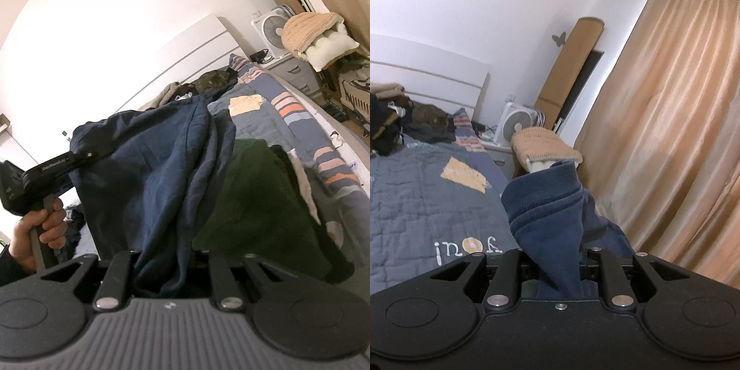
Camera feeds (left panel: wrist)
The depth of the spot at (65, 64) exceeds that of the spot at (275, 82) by 82 cm.
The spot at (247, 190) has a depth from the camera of 26 cm.
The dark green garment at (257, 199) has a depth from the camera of 24 cm.
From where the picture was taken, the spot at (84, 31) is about 145 cm away.
